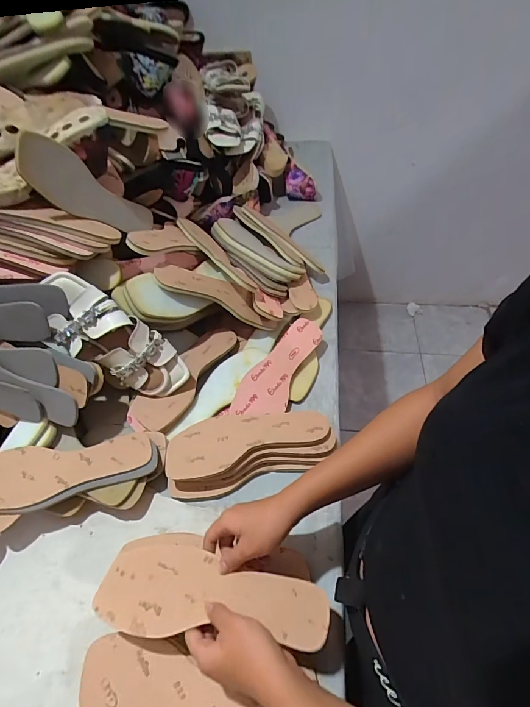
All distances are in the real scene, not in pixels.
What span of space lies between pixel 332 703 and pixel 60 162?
0.699 meters

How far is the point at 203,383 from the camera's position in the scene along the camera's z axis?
2.080 feet

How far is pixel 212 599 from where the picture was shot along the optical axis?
39.6 centimetres

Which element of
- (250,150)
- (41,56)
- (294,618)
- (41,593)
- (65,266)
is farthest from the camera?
(250,150)

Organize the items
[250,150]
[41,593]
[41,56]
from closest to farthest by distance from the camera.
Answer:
1. [41,593]
2. [41,56]
3. [250,150]

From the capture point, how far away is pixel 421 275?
185.6 centimetres

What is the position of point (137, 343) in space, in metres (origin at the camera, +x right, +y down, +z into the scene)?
(-0.195, -0.015, 0.566)

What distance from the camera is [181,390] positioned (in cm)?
61.4

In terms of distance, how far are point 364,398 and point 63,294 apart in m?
1.164

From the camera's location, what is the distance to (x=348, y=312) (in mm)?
1777

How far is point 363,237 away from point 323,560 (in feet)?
4.609

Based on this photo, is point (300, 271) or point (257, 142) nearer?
point (300, 271)

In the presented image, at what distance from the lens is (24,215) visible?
0.526 m

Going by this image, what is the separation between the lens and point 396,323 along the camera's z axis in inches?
69.85

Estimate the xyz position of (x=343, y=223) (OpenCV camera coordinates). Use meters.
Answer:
(0.318, -0.527, 1.510)

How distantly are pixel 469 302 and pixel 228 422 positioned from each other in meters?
1.731

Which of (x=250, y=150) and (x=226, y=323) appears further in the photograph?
(x=250, y=150)

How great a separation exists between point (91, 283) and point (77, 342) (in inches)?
3.67

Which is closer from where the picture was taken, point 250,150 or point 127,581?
point 127,581

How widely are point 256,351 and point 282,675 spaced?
0.452 metres

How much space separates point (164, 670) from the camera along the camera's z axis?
395 mm

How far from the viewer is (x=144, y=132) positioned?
66.5cm

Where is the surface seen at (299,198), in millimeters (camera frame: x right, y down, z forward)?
(96, -431, 1032)
